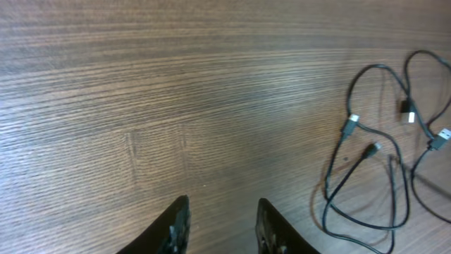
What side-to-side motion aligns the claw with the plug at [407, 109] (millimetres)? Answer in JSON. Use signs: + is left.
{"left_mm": -237}
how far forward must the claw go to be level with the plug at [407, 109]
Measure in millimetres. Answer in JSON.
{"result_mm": 204}
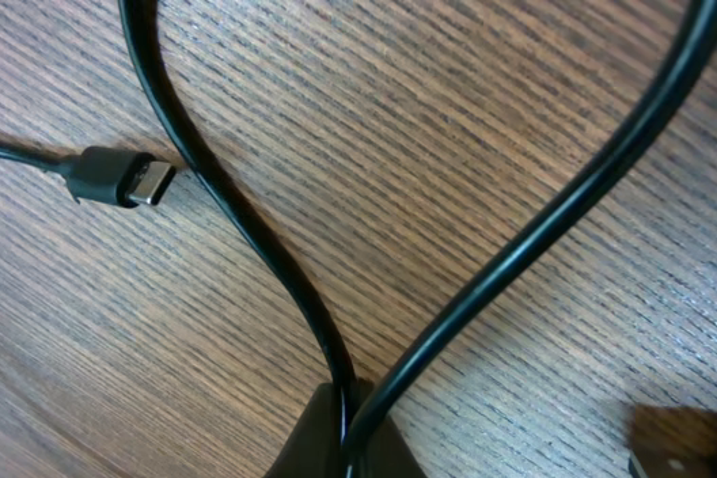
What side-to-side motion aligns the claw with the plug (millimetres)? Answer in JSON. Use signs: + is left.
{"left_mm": 41}
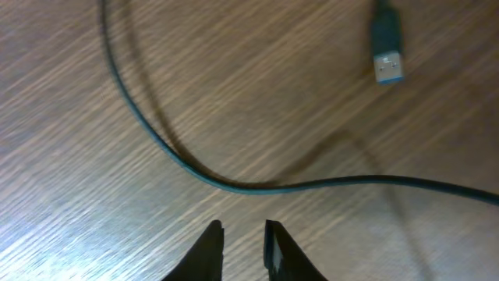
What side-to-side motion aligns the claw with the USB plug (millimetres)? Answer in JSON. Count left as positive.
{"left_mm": -76}
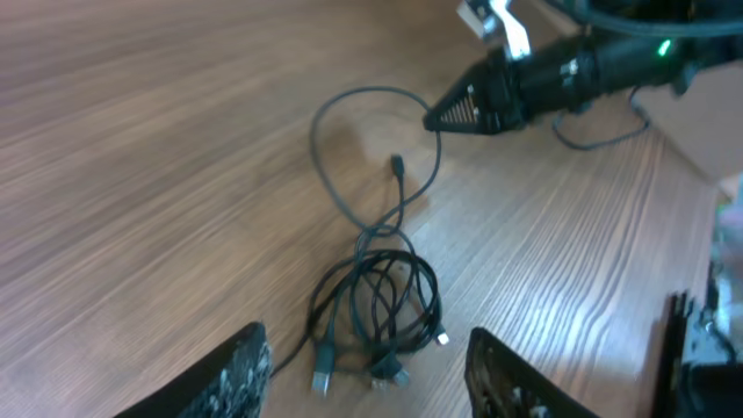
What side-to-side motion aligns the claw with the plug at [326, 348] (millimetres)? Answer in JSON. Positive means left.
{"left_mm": 34}
